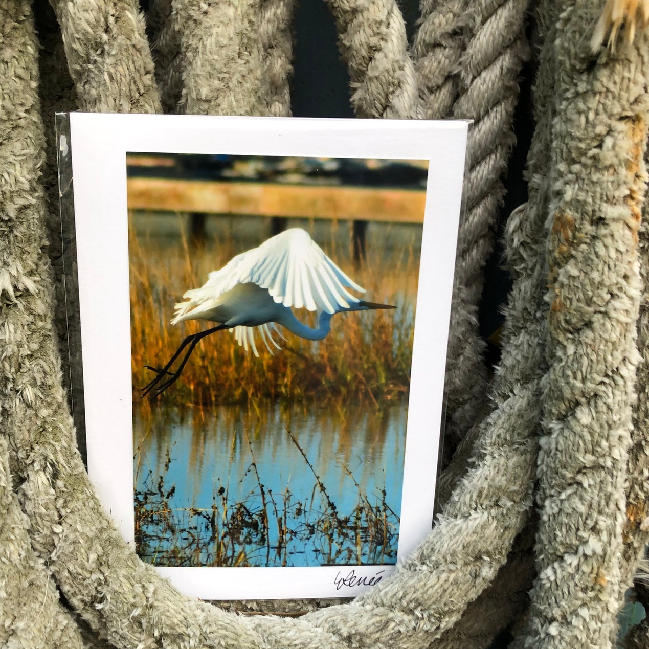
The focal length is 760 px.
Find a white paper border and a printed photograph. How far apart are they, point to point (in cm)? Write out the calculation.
White paper border: at (112, 310), depth ≈ 27.3 cm
Printed photograph: at (272, 355), depth ≈ 28.2 cm
Gap across the image ≈ 5.9 cm
Depth gap = 28.2 - 27.3 = 0.9 cm
Total distance = √(gap across the image² + depth gap²) = √(5.9² + 0.9²) = 6.0 cm
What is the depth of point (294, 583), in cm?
30.1
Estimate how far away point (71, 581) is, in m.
0.270
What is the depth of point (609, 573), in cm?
25.8
